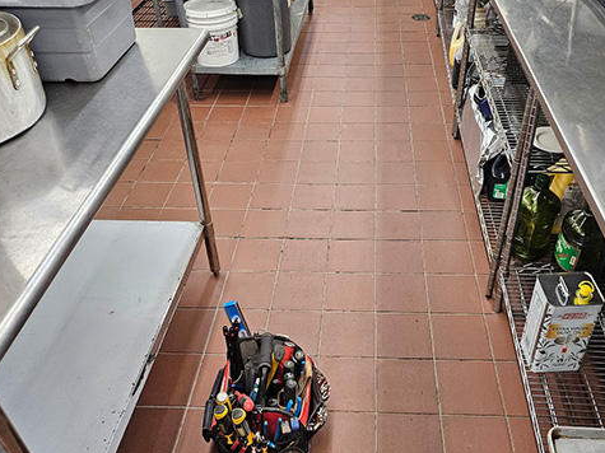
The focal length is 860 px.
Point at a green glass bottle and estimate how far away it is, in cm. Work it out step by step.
Pixel: (535, 220)
Edges: (526, 261), (545, 174)
Size in the image = sqrt((545 - 526)^2 + (261 - 174)^2) = 89 px
True size ≈ 28.6 cm
Distance = focal length * true size / size in the image = 860 * 28.6 / 89 = 276.4 cm
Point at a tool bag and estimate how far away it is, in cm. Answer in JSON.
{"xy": [261, 415], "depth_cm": 226.8}
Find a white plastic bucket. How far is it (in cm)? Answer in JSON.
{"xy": [217, 28], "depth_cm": 376.8}
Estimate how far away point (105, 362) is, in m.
2.278
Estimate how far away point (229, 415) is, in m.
2.207
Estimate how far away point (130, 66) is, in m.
2.344
